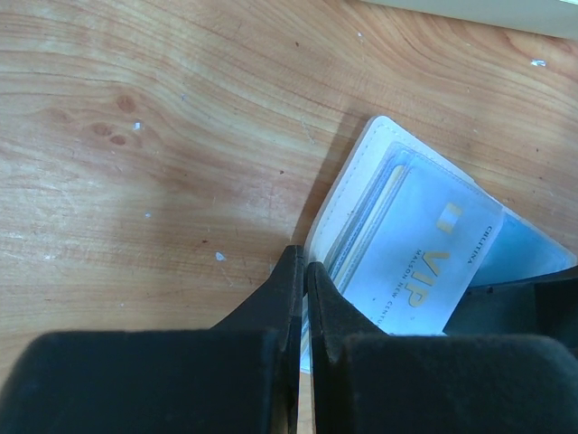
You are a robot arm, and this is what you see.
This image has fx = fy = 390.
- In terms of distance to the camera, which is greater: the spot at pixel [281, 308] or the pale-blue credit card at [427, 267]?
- The pale-blue credit card at [427, 267] is farther.
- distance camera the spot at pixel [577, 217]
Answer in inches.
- 8.1 inches from the camera.
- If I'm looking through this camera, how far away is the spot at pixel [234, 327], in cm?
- 8.3 centimetres from the camera.
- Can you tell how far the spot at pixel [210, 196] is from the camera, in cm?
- Roughly 13.7 centimetres.
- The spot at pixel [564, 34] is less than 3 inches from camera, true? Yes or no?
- No.
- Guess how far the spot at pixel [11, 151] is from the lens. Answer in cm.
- Somewhere near 11.5 centimetres.
